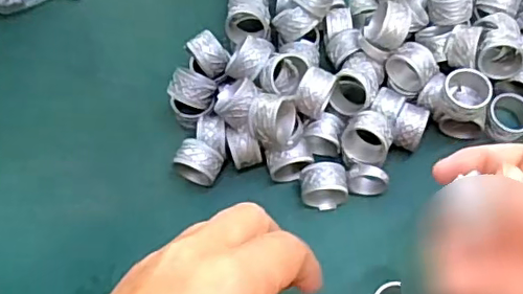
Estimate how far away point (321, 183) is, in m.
0.331
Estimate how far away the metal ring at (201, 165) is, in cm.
34.7
